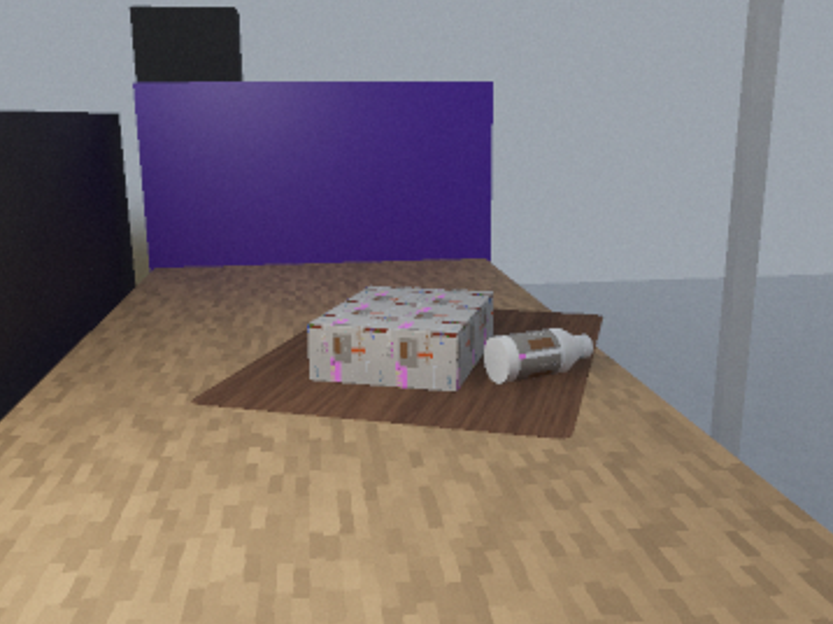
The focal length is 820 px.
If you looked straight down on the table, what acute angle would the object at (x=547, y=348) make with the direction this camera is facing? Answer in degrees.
63°.
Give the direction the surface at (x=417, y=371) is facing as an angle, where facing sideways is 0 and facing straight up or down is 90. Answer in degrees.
0°.
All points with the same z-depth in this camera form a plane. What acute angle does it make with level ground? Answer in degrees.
77°.
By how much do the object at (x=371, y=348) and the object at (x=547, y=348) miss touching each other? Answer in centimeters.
1.9 centimeters.
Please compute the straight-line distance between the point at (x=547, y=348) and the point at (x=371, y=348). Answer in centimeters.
21.2 centimeters.
